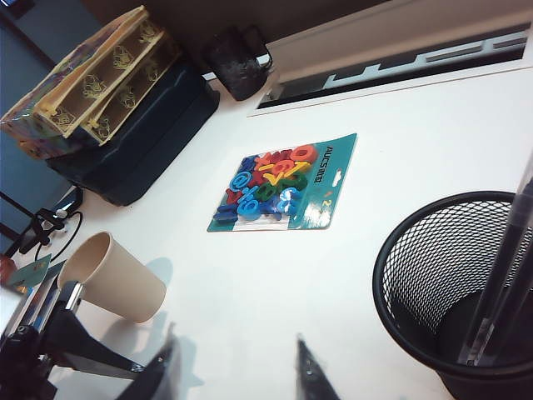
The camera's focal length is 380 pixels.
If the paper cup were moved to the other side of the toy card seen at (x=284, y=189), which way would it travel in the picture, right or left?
right
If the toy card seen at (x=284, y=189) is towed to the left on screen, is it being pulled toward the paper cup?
yes
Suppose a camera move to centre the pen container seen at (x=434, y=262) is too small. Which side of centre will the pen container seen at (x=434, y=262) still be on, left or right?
right
